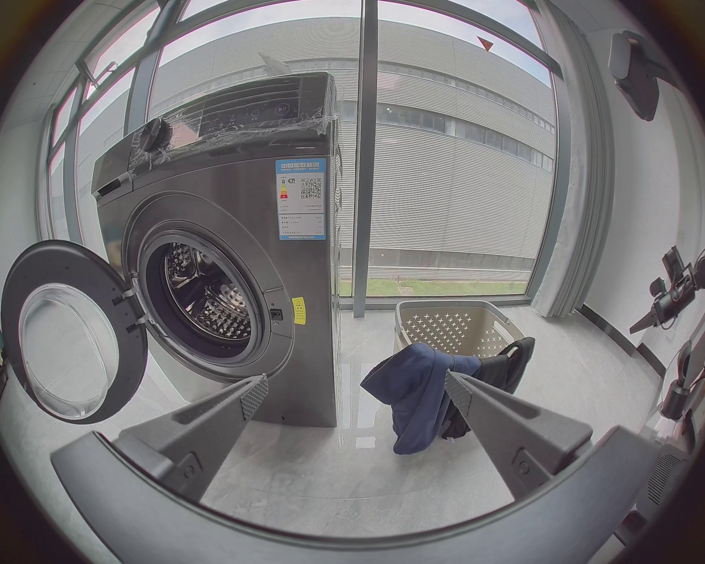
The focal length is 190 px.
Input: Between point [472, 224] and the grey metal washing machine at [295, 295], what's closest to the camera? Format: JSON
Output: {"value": "grey metal washing machine at [295, 295]"}
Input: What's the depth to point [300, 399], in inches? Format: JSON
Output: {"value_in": 17.3}
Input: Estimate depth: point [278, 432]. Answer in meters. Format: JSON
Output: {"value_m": 0.503}
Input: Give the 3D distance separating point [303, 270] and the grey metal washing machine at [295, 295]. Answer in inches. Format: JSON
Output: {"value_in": 1.8}
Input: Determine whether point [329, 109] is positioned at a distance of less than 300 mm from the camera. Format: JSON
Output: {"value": true}
